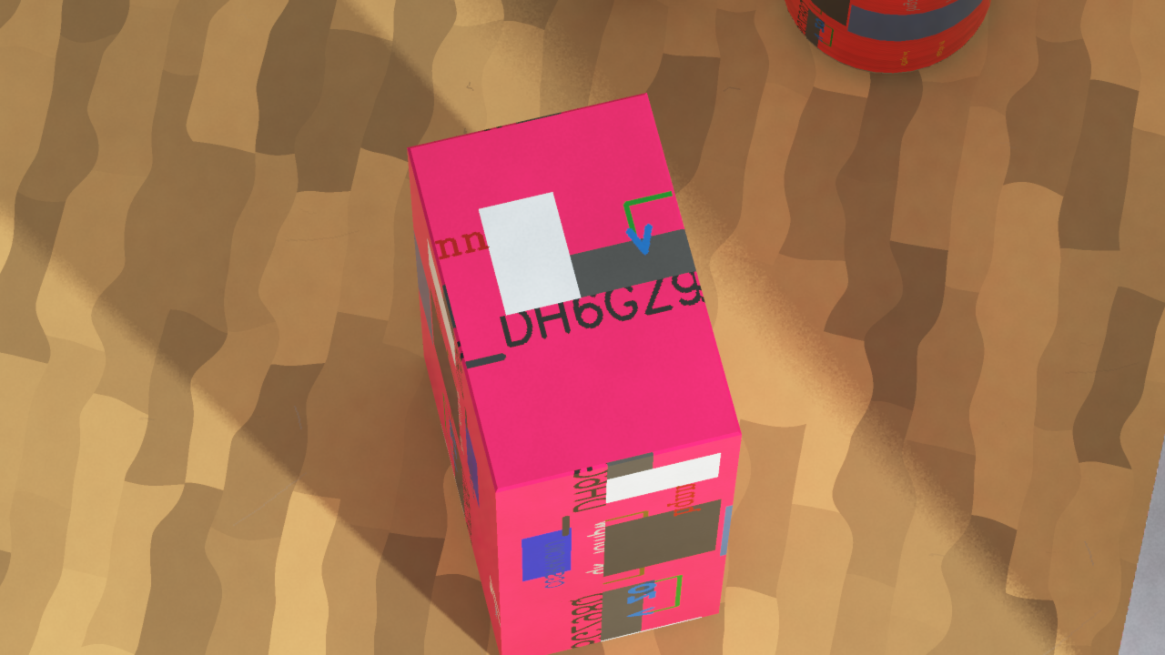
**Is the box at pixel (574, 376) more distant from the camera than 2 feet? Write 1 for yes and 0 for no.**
1

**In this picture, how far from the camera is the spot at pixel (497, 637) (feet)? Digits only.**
4.2

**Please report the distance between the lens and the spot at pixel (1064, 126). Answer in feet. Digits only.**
4.4

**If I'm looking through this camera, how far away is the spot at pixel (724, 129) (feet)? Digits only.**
4.4

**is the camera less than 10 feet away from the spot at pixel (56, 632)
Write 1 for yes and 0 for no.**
1

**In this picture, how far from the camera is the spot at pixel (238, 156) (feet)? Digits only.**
4.4

